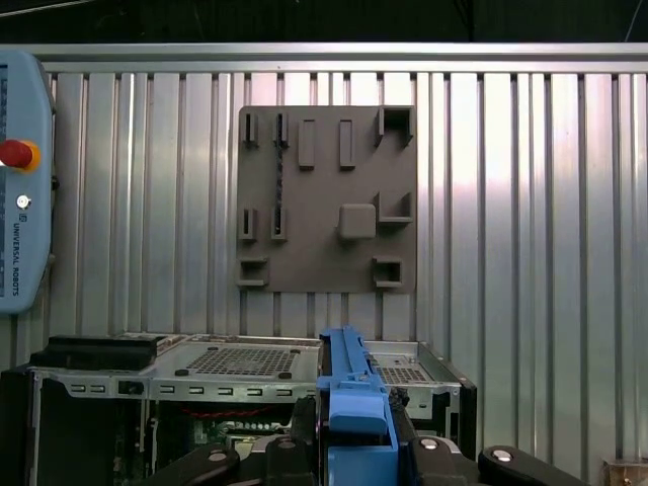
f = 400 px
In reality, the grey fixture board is 20.1cm wide.
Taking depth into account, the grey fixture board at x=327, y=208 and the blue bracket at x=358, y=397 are 34.3cm apart.
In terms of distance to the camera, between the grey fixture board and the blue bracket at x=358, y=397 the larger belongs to the grey fixture board.
